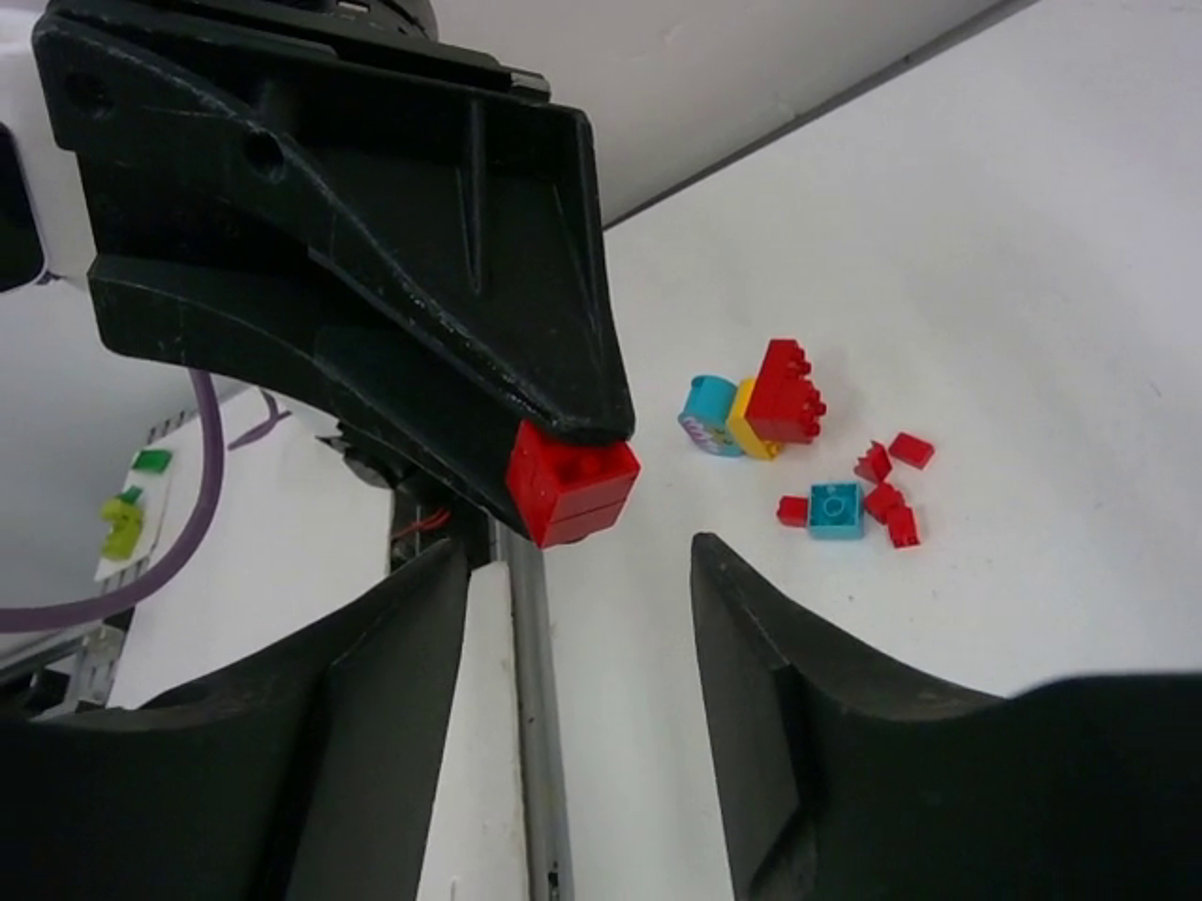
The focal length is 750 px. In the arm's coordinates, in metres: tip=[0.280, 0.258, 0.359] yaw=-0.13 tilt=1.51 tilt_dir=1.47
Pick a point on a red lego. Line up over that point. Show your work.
Red lego: at (570, 488)
Going straight down, the gripper lands at: (578, 551)
Error right in the picture ≈ 0.013 m
Error up in the picture ≈ -0.004 m
Picture right, in the arm's axes = (cos(yaw), sin(yaw)) = (cos(-0.13), sin(-0.13)) = (0.992, -0.130)
Picture up, in the arm's axes = (-sin(yaw), cos(yaw)) = (0.130, 0.992)
Move = error right × picture right + error up × picture up = 0.013 × (0.992, -0.130) + (-0.004) × (0.130, 0.992) = (0.012, -0.006) m
Goal = tip + move = (0.280, 0.258) + (0.012, -0.006) = (0.292, 0.252) m
Length of the move = √(0.012² + (-0.006)²) = 0.013 m
Lined up already (within 0.02 m)? 0.013 < 0.02, so yes
